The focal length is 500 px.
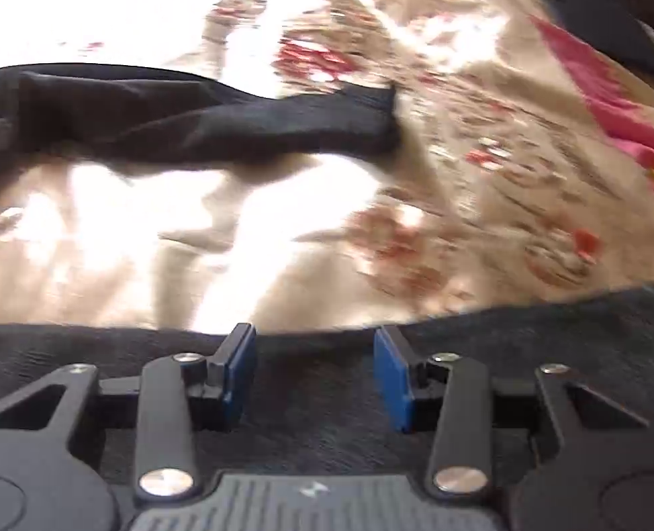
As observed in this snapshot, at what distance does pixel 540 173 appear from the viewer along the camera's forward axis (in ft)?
1.136

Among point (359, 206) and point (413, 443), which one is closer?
point (413, 443)

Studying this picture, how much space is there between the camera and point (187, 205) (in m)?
0.323

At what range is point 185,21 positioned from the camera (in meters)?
0.552

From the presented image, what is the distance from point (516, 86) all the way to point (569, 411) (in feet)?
1.458

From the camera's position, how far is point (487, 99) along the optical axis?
0.440 meters

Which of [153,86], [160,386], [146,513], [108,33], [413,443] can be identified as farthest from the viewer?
[108,33]

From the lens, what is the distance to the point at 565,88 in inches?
16.28

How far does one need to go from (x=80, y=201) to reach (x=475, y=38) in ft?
1.412

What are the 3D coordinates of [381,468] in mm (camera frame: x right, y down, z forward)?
(23, 86, 198)

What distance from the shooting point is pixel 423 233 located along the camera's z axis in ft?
0.969

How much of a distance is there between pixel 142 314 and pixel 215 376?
0.168 meters

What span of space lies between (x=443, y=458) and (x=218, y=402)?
0.045 m

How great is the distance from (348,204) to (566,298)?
0.148 metres

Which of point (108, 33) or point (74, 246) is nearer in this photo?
point (74, 246)

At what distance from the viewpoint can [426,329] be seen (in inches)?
9.78

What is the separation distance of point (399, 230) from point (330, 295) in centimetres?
6.3

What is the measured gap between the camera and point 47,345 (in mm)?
219

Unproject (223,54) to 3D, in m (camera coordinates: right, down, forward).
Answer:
(-0.114, -0.231, 0.508)

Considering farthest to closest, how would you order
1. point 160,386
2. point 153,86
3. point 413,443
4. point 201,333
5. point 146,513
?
point 153,86 → point 201,333 → point 413,443 → point 160,386 → point 146,513

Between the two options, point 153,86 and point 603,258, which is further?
point 153,86

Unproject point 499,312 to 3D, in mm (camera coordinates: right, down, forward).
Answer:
(93, 26, 258)

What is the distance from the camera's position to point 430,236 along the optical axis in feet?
0.967
